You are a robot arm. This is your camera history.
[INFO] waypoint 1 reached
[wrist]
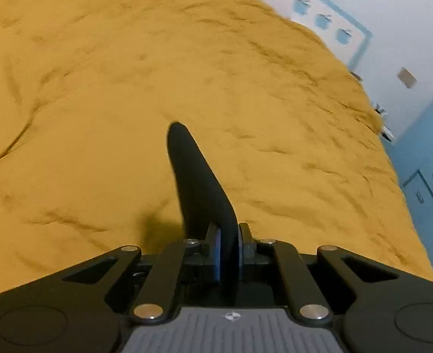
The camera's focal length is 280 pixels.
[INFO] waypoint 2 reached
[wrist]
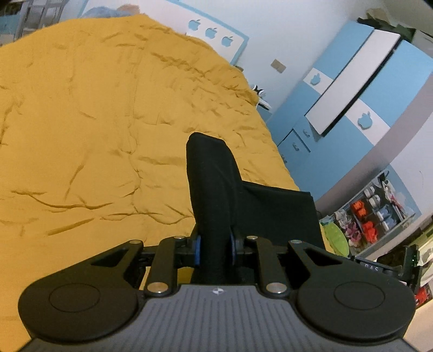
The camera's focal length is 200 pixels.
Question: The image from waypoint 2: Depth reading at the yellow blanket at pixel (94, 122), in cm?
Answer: 43.0

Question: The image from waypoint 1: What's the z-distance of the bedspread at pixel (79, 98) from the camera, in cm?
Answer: 40.9

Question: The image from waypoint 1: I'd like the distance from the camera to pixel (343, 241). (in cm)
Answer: 47.3

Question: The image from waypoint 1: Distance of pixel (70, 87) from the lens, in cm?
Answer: 41.4

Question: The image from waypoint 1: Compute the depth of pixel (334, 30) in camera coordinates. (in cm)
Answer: 160.3

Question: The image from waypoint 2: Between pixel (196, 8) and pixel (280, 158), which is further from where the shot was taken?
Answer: pixel (196, 8)

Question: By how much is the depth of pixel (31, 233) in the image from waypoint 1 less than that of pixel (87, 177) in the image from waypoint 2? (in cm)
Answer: 9.0

